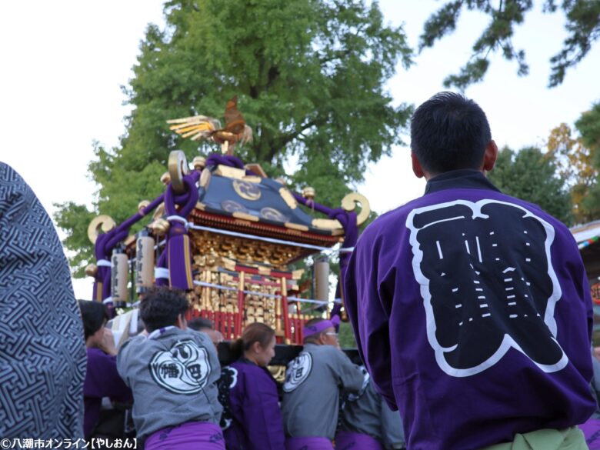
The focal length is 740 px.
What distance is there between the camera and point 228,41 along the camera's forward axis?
16.2m

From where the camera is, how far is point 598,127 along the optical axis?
757cm

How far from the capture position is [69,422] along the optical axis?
1431 millimetres

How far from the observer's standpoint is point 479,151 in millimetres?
2033

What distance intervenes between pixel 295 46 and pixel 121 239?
25.4ft

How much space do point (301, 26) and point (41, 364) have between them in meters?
15.0

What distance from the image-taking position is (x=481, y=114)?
204 centimetres

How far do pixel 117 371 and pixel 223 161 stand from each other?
19.7 ft

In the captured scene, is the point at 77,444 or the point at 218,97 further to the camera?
the point at 218,97

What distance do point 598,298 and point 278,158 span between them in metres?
11.2

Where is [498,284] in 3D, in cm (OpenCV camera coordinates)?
(47, 14, 175)

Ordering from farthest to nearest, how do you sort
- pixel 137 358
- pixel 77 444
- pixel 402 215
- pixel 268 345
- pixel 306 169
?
pixel 306 169 → pixel 268 345 → pixel 137 358 → pixel 402 215 → pixel 77 444

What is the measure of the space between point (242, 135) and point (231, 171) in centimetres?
109

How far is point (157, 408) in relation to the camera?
3750 mm

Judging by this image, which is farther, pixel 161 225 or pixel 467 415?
pixel 161 225

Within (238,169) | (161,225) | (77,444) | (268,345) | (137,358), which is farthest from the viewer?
(238,169)

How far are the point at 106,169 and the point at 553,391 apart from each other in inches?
640

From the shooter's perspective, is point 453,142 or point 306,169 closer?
point 453,142

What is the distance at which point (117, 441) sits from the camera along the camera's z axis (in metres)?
3.86

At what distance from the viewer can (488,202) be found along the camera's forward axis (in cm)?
191

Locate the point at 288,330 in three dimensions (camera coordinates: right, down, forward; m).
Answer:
(-0.15, 1.32, 9.24)

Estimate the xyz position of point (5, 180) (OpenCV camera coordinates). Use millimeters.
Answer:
(-598, -91, 1500)

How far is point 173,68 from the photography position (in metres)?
15.7
